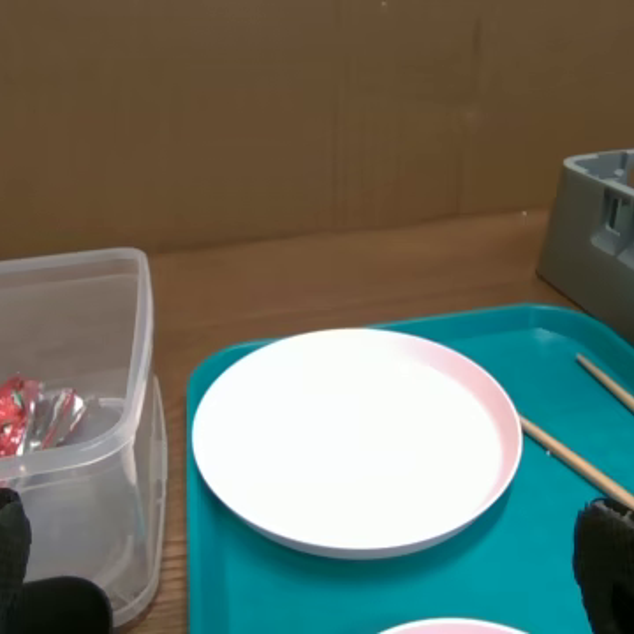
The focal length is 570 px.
Q: I need the approach-axis distance from the fingertips to the pale plate near x=360, y=428. (in centimeters) Digits only.
A: 21.1
Q: Need the left-right offset of the pale plate near x=360, y=428 wrt the fingertips. (in centimeters)
A: right by 3.4
